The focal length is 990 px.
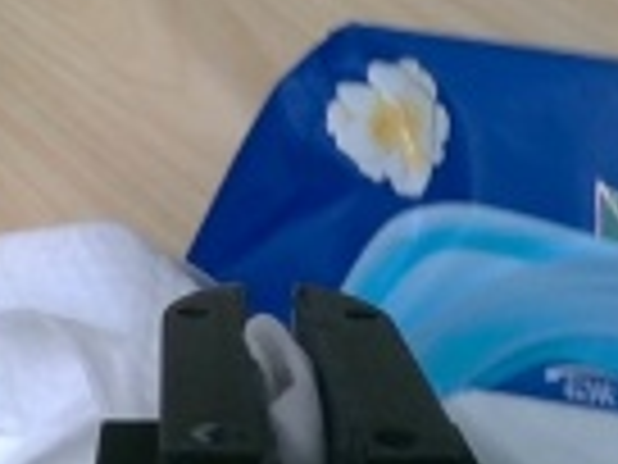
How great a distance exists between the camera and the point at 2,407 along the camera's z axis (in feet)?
0.392

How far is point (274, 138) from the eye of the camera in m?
0.175

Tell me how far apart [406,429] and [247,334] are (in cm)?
2.6

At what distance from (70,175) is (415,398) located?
0.158 m

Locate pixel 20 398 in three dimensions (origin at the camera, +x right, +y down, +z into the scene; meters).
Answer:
(-0.036, 0.021, 0.120)

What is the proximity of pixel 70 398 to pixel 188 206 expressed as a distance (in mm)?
110

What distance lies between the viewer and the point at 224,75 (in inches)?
9.51

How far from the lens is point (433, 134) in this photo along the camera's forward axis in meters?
0.169

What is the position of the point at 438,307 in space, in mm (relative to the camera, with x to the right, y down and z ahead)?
(20, 12, 161)

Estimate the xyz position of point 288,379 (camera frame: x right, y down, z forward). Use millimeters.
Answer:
(-2, 15, 98)

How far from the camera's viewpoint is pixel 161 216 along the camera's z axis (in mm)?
224

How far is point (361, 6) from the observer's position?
0.251m

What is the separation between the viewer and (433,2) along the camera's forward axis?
0.251 metres

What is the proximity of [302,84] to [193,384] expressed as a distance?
0.097 m

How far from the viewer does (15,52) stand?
245 millimetres

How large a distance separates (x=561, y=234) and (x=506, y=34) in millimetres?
100

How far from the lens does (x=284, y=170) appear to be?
0.570 ft

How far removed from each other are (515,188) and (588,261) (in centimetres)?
1.6
